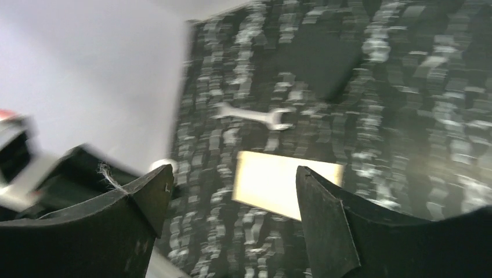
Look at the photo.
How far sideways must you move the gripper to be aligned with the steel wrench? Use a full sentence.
Lining my fingers up with the steel wrench takes a sideways move of 0.062 m right.
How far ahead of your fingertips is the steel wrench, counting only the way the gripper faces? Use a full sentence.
Only counting the approach direction, the steel wrench is forward of the fingertip plane by 0.293 m.
